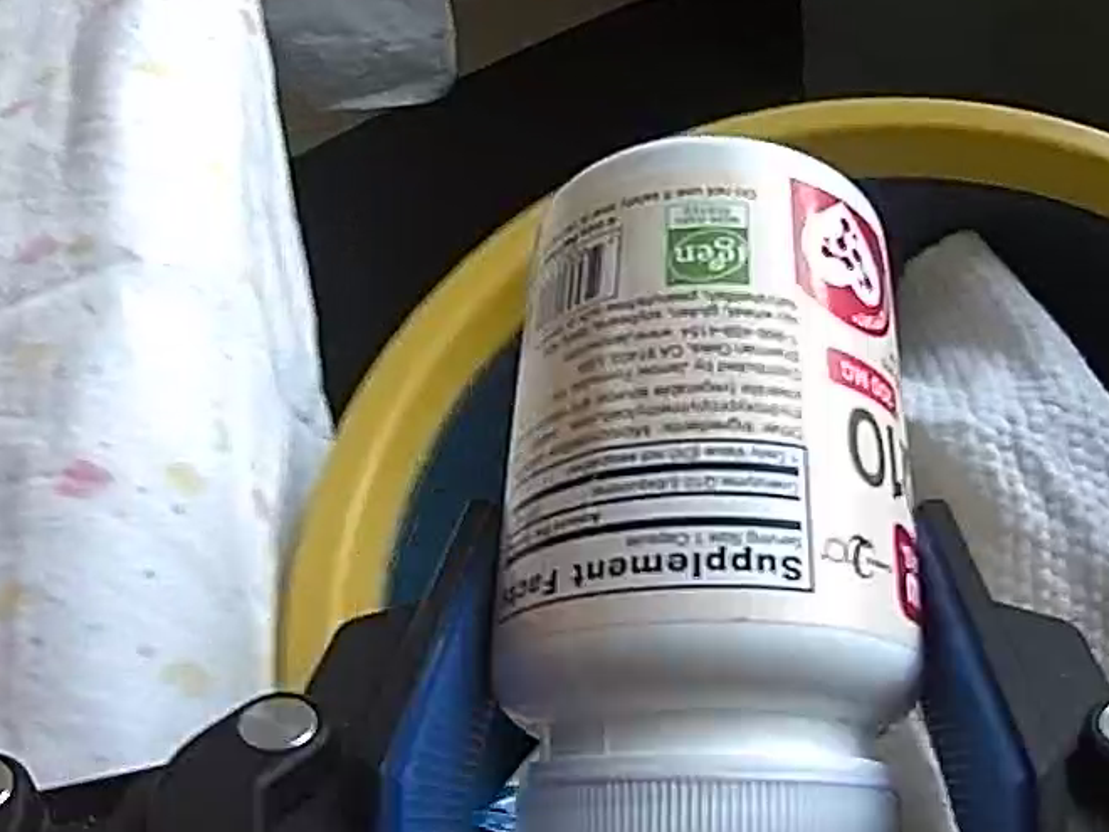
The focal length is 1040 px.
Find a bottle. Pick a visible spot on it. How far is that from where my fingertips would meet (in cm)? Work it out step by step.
Where the fingertips would meet: pixel (710, 560), depth ≈ 12.9 cm
Bottle: pixel (709, 552), depth ≈ 9.0 cm
Ahead = object depth - fingertip depth = 9.0 - 12.9 = -3.9 cm
Right of the fingertips ≈ 0.0 cm
Down from the fingertips ≈ -1.2 cm
Total distance = √(ahead² + right² + down²) = √((-3.9)² + 0.0² + (-1.2)²) = 4.1 cm
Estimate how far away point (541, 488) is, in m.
0.103
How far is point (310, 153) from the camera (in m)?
1.207
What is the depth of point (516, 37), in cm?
130.3
